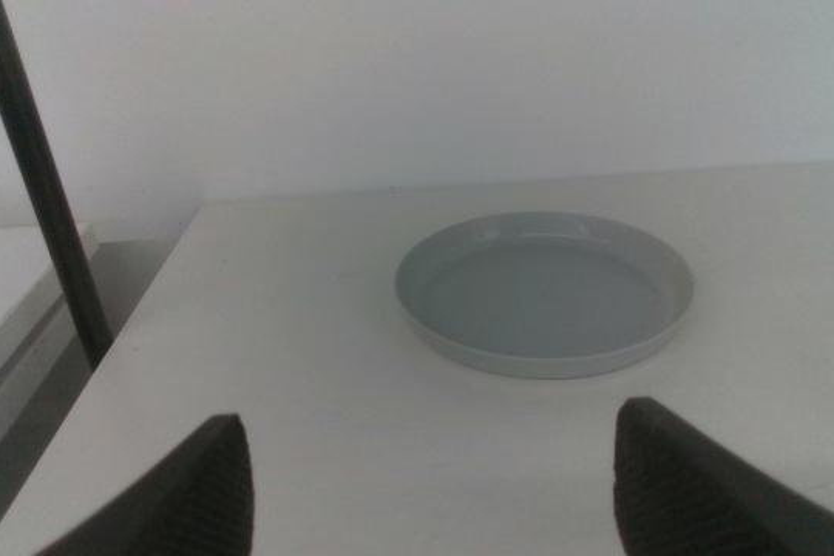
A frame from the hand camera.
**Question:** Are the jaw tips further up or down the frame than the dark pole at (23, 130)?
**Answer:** down

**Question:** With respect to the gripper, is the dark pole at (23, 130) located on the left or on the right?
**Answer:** left

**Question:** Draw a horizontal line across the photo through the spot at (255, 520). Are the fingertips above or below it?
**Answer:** above

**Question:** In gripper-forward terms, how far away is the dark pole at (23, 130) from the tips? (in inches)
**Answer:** 11.3

